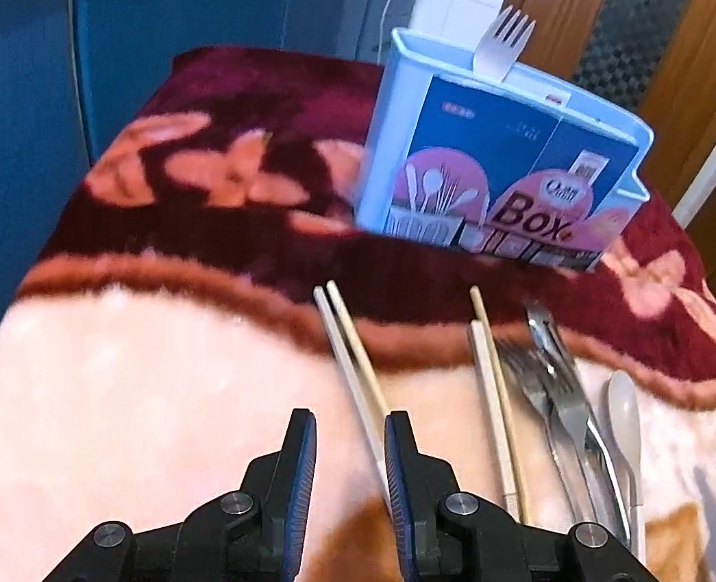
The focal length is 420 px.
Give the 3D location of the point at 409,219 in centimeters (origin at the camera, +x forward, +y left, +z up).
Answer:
(24.7, -3.0, 4.3)

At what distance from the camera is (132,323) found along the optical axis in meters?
0.178

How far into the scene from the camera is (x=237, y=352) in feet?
0.591

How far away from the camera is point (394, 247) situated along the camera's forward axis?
246 millimetres

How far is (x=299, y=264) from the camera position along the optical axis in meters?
0.221

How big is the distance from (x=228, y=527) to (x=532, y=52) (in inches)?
59.96

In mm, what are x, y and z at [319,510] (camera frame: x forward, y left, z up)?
(143, 14, -82)

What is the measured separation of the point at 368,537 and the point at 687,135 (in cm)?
158.7

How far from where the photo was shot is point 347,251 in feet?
0.774

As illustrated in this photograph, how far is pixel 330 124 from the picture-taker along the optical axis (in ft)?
1.111

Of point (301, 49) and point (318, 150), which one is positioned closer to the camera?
point (318, 150)

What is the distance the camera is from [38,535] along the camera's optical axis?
10.7 cm

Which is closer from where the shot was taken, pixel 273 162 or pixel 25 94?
pixel 273 162

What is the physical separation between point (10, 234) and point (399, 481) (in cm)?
60.3

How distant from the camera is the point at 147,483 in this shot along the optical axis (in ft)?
0.441

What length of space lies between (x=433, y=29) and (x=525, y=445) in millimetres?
1524

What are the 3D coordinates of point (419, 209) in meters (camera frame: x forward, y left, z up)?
(0.240, -0.036, 0.047)

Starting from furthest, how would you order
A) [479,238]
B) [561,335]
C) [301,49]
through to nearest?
[301,49]
[479,238]
[561,335]

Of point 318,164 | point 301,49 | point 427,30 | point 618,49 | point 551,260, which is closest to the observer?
point 551,260

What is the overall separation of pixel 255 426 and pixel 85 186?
0.224 m

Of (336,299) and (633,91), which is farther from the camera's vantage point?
(633,91)

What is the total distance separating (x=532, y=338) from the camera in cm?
22.2
